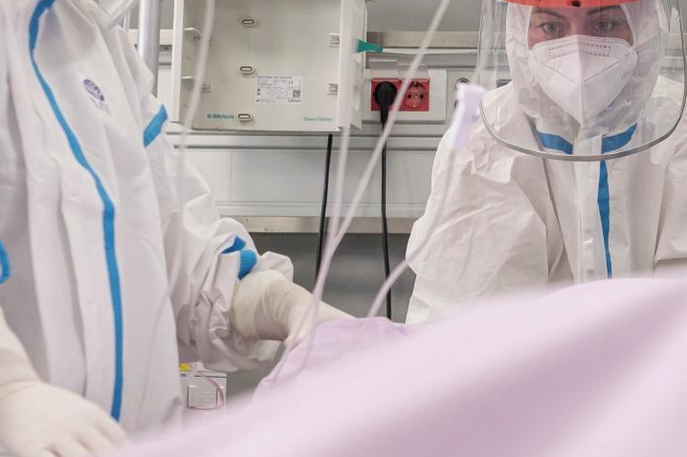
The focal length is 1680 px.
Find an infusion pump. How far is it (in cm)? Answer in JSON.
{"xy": [274, 20], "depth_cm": 247.9}
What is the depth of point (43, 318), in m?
1.642
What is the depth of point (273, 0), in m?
2.479
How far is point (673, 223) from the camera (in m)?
2.146
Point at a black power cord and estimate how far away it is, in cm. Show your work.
Location: (385, 110)
Edge pixels: (385, 79), (389, 318)
Size in the image = √((389 − 385)² + (318 − 79)²) = 239 px
Actual size ≈ 37.8 cm
Depth = focal length × actual size / size in the image = 1680 × 37.8 / 239 = 265.7 cm
